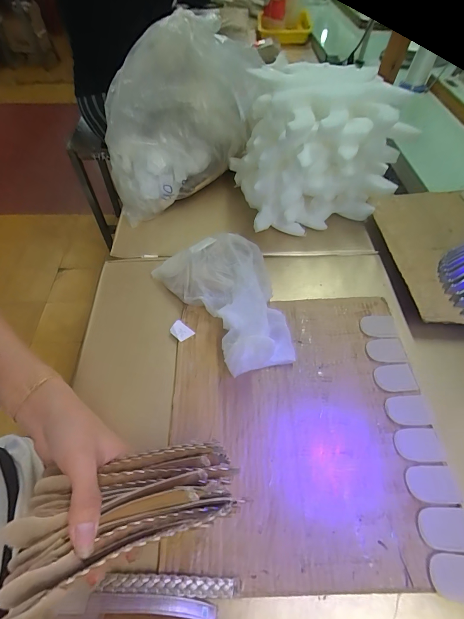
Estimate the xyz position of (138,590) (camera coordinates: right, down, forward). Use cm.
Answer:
(-7.7, 23.1, 24.8)

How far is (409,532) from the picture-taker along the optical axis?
27.8 cm

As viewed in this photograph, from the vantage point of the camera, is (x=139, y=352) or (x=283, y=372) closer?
(x=283, y=372)

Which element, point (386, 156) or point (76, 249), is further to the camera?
point (76, 249)

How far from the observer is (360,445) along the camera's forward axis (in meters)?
0.321

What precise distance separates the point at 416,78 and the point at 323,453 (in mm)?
948

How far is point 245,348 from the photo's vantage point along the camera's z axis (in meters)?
0.318

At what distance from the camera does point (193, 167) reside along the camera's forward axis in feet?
1.716

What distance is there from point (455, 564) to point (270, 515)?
0.163 meters

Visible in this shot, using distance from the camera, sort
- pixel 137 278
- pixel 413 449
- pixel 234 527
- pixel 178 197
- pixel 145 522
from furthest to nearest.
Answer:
pixel 178 197 → pixel 137 278 → pixel 413 449 → pixel 234 527 → pixel 145 522

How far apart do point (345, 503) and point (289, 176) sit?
1.323 feet

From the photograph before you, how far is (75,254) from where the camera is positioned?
1.333m

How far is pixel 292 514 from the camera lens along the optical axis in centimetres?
28.6

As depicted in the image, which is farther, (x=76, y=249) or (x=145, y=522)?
(x=76, y=249)

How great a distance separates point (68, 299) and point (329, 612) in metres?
1.287

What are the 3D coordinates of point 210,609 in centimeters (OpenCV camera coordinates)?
(-1.8, 24.5, 24.6)

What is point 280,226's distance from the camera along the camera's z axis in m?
0.505

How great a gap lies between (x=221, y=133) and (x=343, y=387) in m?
0.463

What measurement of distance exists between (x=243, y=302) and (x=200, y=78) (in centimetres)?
35.5

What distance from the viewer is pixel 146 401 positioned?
0.416 meters

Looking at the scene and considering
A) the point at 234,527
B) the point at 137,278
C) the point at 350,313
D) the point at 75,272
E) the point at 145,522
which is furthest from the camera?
the point at 75,272

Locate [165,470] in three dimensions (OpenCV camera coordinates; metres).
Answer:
(-0.054, 0.129, 0.242)

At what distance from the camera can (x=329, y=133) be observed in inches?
16.02
